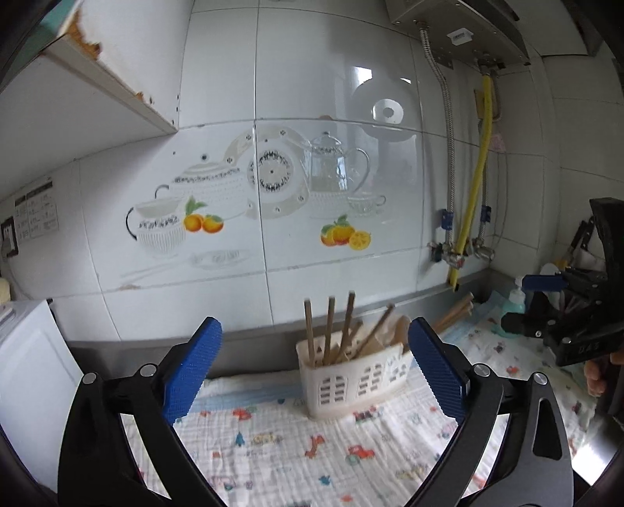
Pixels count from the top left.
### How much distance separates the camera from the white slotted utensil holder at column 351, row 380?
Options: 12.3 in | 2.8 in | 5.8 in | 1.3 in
12.3 in

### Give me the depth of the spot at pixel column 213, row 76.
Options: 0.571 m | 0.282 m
0.282 m

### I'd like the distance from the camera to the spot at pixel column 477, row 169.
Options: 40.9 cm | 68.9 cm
40.9 cm

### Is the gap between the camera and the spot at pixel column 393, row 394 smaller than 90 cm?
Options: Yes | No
Yes

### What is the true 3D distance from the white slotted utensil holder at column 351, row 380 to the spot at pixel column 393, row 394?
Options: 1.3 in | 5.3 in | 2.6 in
5.3 in

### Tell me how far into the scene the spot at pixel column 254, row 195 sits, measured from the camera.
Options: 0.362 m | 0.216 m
0.362 m

